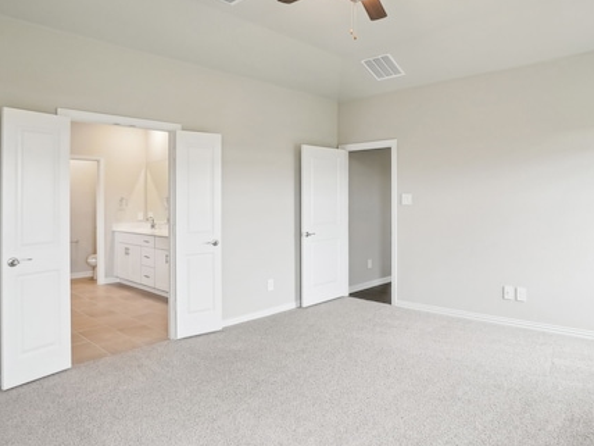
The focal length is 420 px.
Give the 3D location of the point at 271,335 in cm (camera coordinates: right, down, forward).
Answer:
(-23, 111, 435)

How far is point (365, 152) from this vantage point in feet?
20.8

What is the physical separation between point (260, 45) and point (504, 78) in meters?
2.59

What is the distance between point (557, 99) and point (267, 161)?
320 centimetres

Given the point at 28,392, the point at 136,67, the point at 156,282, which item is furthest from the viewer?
the point at 156,282

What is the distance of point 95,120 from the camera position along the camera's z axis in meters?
3.85

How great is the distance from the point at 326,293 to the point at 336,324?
100 cm

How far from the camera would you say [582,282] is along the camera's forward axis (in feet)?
12.3

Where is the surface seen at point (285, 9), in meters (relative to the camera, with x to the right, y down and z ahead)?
(-0.09, -1.86, 3.62)

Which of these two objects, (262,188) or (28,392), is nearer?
(28,392)

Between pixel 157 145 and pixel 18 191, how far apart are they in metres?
4.13

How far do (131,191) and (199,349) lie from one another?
14.0ft

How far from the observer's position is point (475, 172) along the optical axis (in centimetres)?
445

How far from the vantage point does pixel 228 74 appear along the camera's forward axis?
4.68 m

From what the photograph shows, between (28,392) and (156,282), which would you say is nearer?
(28,392)

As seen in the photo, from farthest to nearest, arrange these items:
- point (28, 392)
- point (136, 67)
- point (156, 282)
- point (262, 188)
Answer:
1. point (156, 282)
2. point (262, 188)
3. point (136, 67)
4. point (28, 392)

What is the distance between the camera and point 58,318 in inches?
143

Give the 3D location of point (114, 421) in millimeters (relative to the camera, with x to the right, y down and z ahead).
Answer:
(-1096, 1210, 2844)

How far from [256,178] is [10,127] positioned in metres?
2.30

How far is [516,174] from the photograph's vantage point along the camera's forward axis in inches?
162

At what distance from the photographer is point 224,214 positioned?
185 inches

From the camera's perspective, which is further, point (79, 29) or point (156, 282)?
point (156, 282)

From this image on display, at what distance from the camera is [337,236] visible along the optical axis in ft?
18.6
